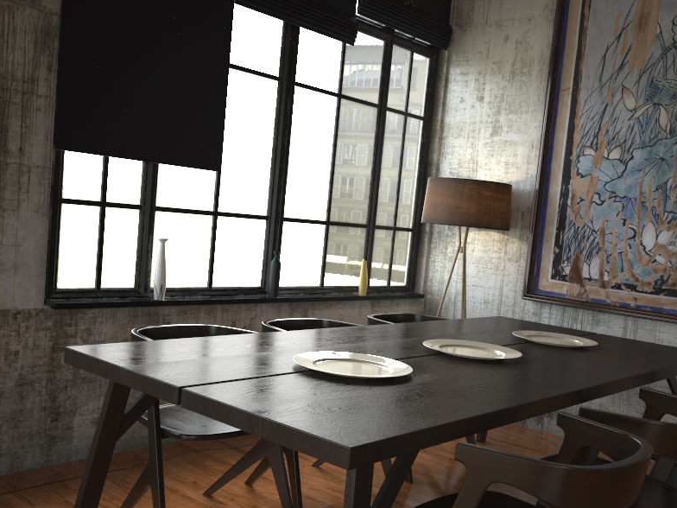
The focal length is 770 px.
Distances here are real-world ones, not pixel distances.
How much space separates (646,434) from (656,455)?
3.62 ft

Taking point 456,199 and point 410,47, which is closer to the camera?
point 456,199

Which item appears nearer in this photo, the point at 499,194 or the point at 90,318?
the point at 90,318

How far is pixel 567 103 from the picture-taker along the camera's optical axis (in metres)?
6.38

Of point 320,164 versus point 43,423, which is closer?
point 43,423

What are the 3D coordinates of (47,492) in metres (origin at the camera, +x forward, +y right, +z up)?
(4.17, -1.61, -1.31)

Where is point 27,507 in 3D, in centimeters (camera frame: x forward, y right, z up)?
(394, -162, -132)

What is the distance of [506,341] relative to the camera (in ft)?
15.2

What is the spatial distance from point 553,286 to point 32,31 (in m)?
4.35

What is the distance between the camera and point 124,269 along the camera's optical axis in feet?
16.3

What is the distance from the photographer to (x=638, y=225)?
19.6 ft

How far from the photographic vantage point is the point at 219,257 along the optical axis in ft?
18.2

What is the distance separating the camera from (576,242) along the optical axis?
6.29 meters

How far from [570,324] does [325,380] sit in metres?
3.86

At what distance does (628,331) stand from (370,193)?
242cm

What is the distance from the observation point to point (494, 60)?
6.92m

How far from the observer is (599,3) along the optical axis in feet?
20.5

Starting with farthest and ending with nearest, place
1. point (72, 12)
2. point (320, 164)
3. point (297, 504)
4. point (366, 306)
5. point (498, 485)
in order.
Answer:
point (366, 306)
point (320, 164)
point (498, 485)
point (72, 12)
point (297, 504)

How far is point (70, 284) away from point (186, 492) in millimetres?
1441

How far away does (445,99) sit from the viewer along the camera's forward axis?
725 centimetres

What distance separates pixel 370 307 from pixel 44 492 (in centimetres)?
332

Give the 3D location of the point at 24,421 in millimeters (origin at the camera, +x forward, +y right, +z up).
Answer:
(4425, -1830, -974)

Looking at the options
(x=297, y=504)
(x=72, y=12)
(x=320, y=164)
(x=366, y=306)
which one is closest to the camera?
(x=297, y=504)
